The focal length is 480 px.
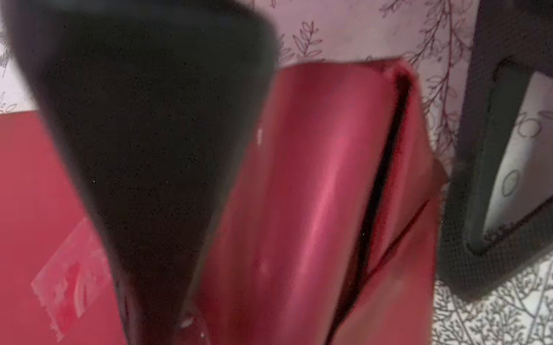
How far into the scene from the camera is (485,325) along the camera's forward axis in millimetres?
142

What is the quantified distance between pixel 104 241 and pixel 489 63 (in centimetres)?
11.8

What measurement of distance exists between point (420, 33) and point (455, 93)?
0.03 metres

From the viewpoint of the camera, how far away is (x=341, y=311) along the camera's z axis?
3.20 inches

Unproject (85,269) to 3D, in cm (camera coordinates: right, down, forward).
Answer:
(-4.9, 2.4, 11.9)

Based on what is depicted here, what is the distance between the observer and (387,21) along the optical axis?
18.7 centimetres

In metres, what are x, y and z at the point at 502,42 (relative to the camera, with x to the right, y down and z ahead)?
(0.059, -0.031, 0.135)

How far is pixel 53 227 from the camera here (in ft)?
0.42

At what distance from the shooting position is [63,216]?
0.418 ft

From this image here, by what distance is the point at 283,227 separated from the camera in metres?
0.08

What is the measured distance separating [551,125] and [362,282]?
99 millimetres

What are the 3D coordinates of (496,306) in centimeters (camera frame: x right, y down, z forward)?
(6.4, 3.8, 14.3)

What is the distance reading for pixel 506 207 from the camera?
150 mm

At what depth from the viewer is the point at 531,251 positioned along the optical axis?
4.93 inches

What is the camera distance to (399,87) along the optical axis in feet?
0.31
